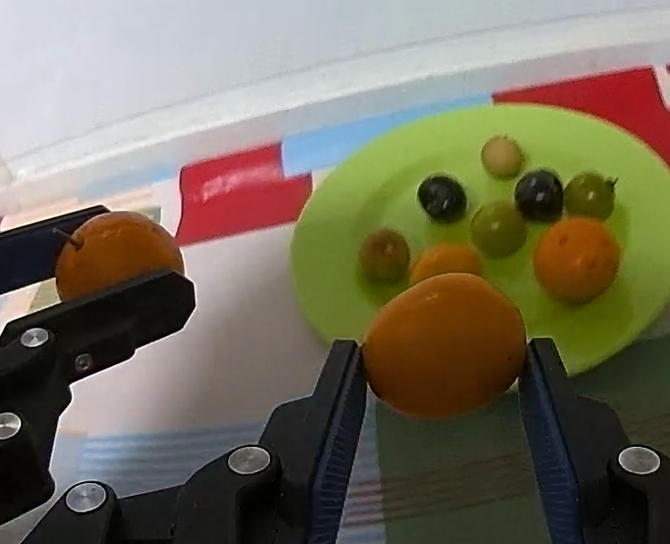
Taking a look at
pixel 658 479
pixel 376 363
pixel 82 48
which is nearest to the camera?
pixel 658 479

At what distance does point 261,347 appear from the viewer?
0.299m

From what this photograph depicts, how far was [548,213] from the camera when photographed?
281mm

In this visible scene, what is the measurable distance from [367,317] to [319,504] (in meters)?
0.201

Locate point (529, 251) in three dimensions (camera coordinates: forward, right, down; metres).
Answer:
(0.281, 0.101, -0.010)

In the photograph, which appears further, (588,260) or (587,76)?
(587,76)

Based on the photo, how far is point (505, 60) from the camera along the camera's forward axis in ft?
1.170

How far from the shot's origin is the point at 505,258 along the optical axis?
0.928 feet

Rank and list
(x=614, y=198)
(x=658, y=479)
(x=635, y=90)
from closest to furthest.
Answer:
(x=658, y=479), (x=614, y=198), (x=635, y=90)

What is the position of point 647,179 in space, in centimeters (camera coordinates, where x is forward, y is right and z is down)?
(27.3, 17.2, -4.9)

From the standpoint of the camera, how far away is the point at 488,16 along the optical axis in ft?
1.138

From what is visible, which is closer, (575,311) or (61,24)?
(575,311)

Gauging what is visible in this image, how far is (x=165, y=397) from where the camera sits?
11.56 inches

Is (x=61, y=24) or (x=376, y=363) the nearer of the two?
(x=376, y=363)

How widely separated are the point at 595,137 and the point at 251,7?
0.244m

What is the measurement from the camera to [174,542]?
0.064 meters

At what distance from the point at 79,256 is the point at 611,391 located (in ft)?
0.694

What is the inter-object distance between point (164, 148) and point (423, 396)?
360 mm

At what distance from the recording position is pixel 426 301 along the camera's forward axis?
0.359ft

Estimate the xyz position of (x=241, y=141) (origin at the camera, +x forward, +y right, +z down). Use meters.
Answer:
(0.408, -0.072, -0.096)

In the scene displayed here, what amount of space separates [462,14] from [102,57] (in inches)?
10.57

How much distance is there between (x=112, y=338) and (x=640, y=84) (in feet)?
1.229

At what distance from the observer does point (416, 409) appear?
0.115 meters
